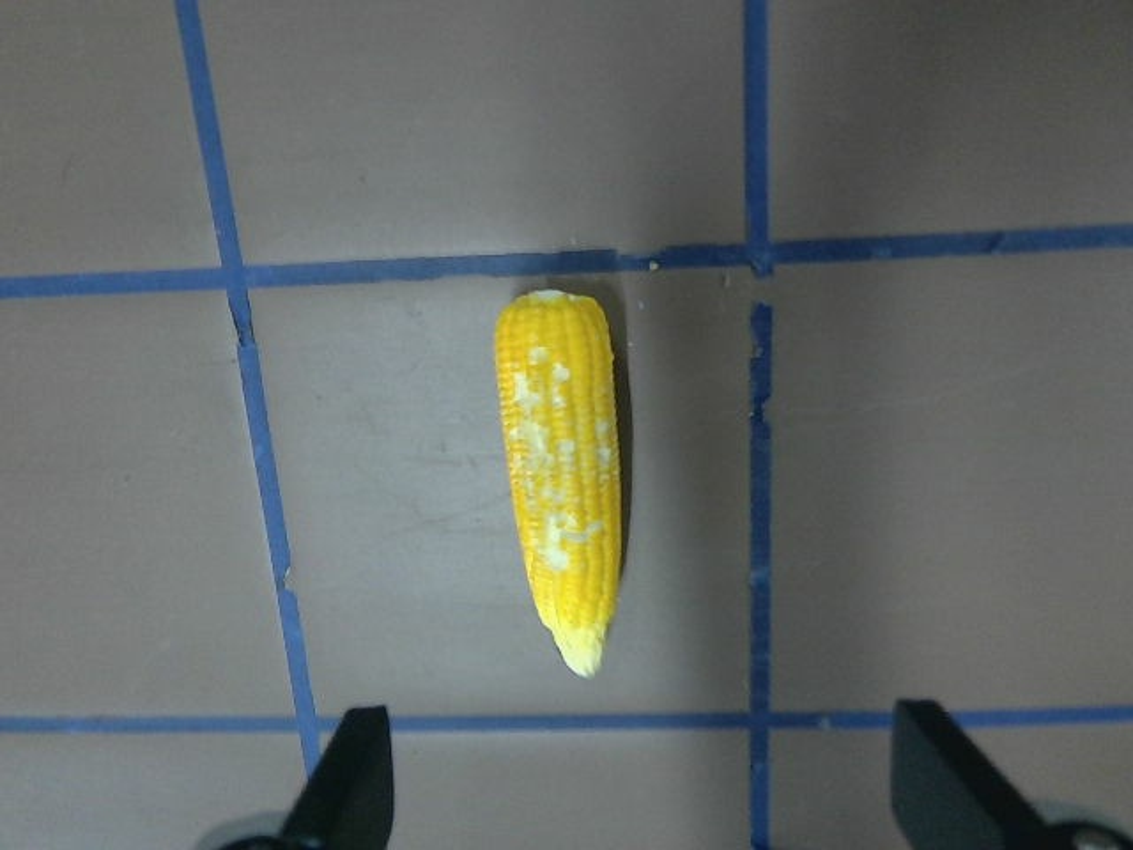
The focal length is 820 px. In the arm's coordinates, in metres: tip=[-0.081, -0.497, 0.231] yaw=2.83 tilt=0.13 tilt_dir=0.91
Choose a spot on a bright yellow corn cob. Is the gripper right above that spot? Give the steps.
Bright yellow corn cob: at (553, 335)
Where the gripper would land: (623, 445)
Offset right in the picture ≈ -0.028 m
Offset up in the picture ≈ 0.052 m
Picture right, in the arm's axes = (cos(yaw), sin(yaw)) = (cos(2.83), sin(2.83)) = (-0.952, 0.307)
Picture up, in the arm's axes = (-sin(yaw), cos(yaw)) = (-0.307, -0.952)
Move = offset right × picture right + offset up × picture up = -0.028 × (-0.952, 0.307) + 0.052 × (-0.307, -0.952) = (0.011, -0.058) m
New position = tip + move = (-0.081, -0.497) + (0.011, -0.058) = (-0.070, -0.555) m
Distance to move = √(0.011² + (-0.058)²) = 0.059 m
Lined up (within 0.02 m)? 0.059 ≥ 0.02, so no
